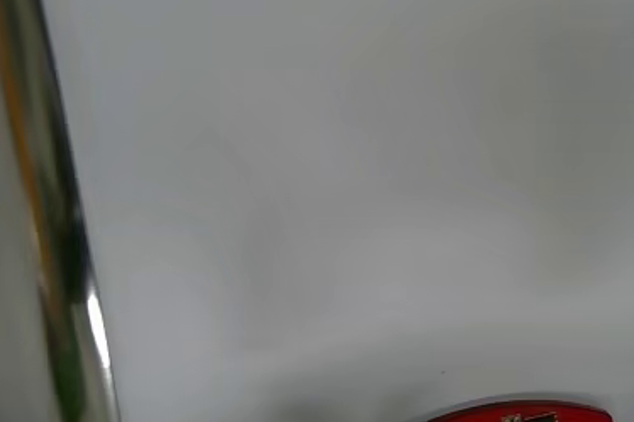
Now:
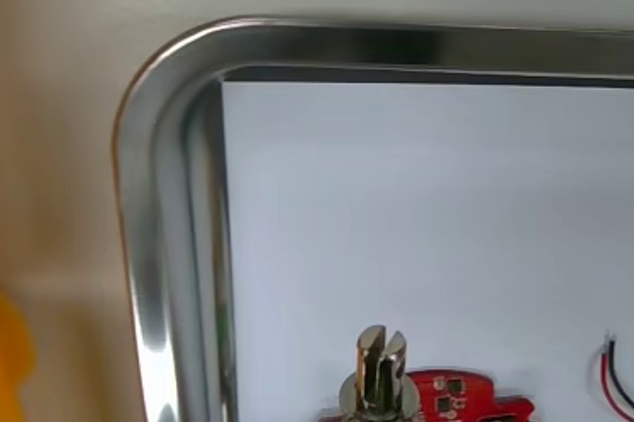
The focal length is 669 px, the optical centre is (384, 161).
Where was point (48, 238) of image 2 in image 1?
out of view
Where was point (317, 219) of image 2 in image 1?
[242, 96]
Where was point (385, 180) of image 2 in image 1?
[369, 1]
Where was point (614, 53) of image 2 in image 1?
out of view
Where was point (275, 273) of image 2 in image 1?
[171, 222]
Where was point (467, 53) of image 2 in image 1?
out of view
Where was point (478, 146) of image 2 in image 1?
out of view
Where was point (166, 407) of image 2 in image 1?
out of view
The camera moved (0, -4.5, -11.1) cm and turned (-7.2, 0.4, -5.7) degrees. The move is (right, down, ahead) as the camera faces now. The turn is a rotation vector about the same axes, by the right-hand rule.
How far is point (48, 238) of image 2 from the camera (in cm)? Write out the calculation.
Match in image 1: out of view, so can't triangulate
Estimated depth ~ 21.1 cm
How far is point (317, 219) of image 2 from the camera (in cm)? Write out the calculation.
Match in image 1: (242, 96)
Lens distortion: small
With the camera's turn undone = (242, 96) rotated by (7.2, -0.4, 5.7) degrees = (246, -5)
Disparity in y = -5 - 219 = -224 px
Pixels from centre = -5 - 161 = -166 px
Depth = (focal length * move down - pixels from centre * move ahead) / disparity = (669 * (-4.5) - (-166) * (-11.1)) / (-224) = (-3010.5 - 1842.6) / (-224) = -4853.1 / (-224) = 21.7 cm
